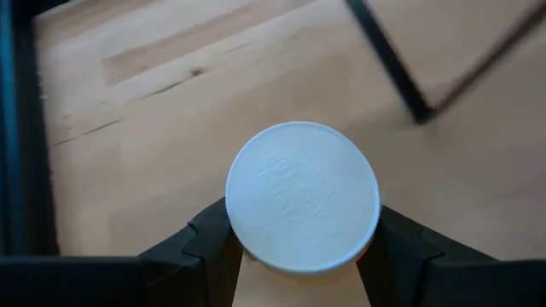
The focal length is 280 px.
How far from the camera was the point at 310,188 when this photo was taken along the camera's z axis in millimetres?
77

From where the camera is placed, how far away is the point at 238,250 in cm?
8.7

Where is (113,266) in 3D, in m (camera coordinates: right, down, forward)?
(-0.020, 0.014, 0.034)

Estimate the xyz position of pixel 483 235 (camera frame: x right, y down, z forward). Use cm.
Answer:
(10.6, 4.0, 13.8)

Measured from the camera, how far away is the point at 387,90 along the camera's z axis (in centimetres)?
16.5

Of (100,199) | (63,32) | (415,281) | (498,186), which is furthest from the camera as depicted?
(63,32)

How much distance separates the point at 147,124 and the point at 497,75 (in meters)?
0.218

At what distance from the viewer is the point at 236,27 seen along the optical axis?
0.195 m

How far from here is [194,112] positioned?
18.3cm

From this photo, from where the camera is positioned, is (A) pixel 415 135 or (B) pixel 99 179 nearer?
(A) pixel 415 135

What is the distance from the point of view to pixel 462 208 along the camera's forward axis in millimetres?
143

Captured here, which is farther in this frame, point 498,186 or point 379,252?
point 498,186

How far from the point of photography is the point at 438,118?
0.156m

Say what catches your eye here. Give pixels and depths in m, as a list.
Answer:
- white-capped yellow bottle (303,196): 0.077 m

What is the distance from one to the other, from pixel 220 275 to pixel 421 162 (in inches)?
5.09

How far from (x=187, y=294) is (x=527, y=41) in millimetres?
216

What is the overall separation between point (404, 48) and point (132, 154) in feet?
0.616

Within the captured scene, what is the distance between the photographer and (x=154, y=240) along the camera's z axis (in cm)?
16.5
